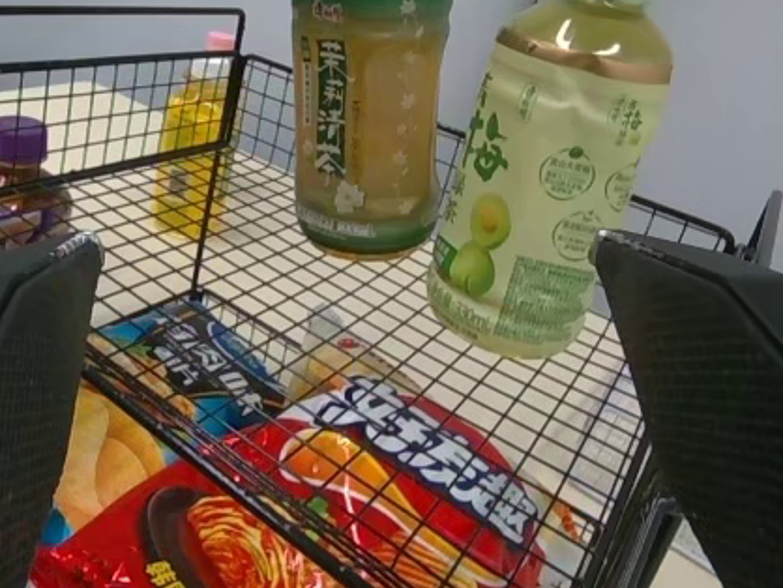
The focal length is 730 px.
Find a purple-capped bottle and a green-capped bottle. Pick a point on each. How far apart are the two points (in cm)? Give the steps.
Purple-capped bottle: pixel (19, 220), depth ≈ 36.9 cm
Green-capped bottle: pixel (574, 94), depth ≈ 22.4 cm
Gap across the image ≈ 23.0 cm
Depth gap = 36.9 - 22.4 = 14.5 cm
Distance = √(gap across the image² + depth gap²) = √(23.0² + 14.5²) = 27.2 cm
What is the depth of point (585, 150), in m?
0.23
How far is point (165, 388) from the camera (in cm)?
31.7
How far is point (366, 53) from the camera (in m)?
0.26
